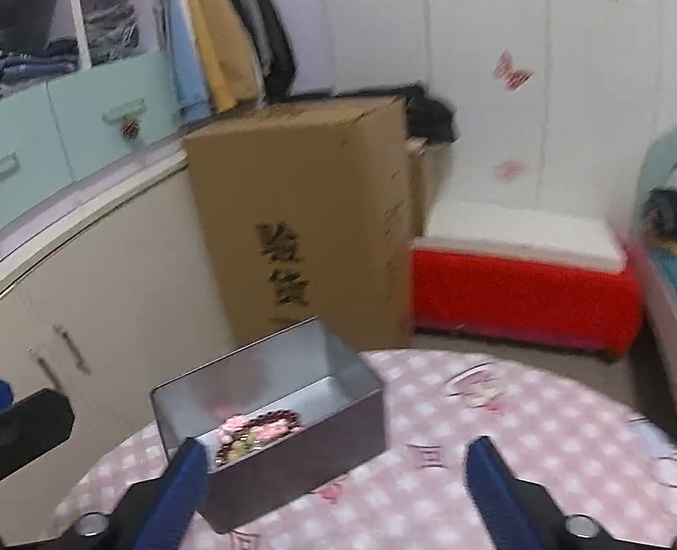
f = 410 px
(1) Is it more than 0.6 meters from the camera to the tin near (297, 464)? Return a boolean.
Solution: false
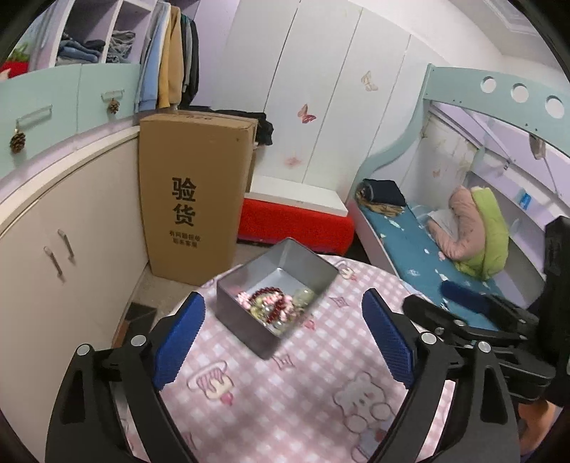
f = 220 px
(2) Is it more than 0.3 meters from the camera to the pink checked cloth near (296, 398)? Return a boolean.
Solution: false
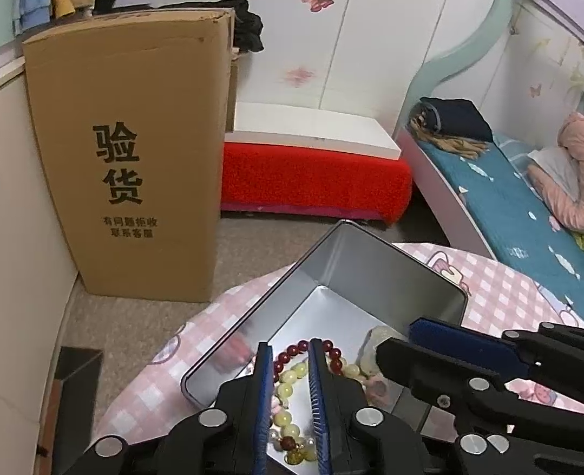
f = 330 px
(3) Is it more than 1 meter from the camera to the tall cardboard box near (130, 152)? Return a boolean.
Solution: false
